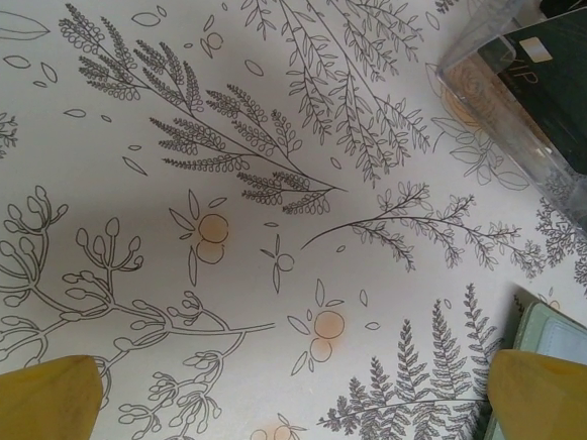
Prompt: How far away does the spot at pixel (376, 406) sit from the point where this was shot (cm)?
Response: 15.8

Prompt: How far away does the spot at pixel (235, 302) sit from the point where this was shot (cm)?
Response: 14.0

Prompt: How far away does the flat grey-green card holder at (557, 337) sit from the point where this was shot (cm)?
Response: 19.1

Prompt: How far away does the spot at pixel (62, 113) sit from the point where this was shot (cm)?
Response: 12.3

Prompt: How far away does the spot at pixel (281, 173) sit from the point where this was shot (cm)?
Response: 14.8

